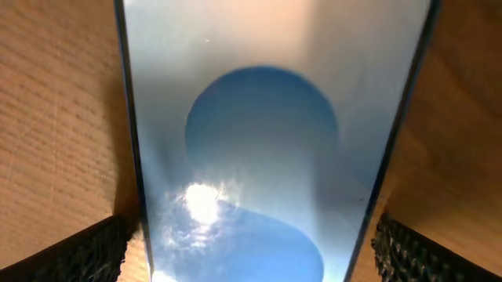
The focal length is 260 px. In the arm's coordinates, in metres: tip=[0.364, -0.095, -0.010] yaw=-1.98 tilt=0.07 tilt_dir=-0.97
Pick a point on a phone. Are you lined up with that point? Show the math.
Phone: at (269, 81)
Where the gripper would land: (250, 231)
Gap right in the image ≈ 0.005 m
Gap up in the image ≈ 0.057 m
Image right, in the arm's axes = (cos(yaw), sin(yaw)) = (cos(-1.98), sin(-1.98)) = (-0.398, -0.917)
Image up, in the arm's axes = (-sin(yaw), cos(yaw)) = (0.917, -0.398)
Move = gap right × image right + gap up × image up = 0.005 × (-0.398, -0.917) + 0.057 × (0.917, -0.398) = (0.050, -0.027) m
Target = tip + move = (0.364, -0.095) + (0.050, -0.027) = (0.414, -0.122) m
Length of the move = √(0.050² + (-0.027)²) = 0.057 m
Lined up (within 0.02 m)? 0.057 ≥ 0.02, so no
